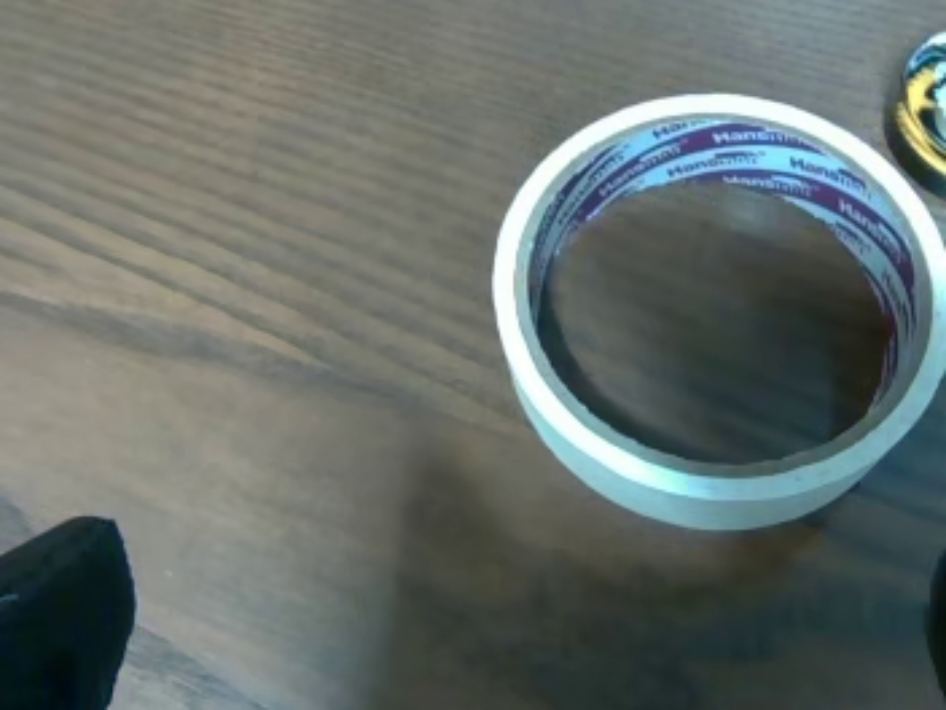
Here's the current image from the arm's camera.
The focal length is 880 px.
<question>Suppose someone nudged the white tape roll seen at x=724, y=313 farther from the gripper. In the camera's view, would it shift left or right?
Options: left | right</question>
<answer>right</answer>
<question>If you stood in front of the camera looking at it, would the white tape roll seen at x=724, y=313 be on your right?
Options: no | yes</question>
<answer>no</answer>
